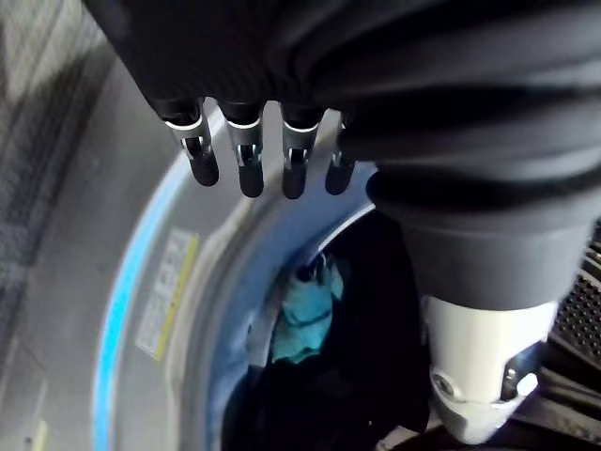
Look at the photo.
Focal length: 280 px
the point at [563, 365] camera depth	177 mm.
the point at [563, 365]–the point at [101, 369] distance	341 mm.
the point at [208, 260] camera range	203 mm.
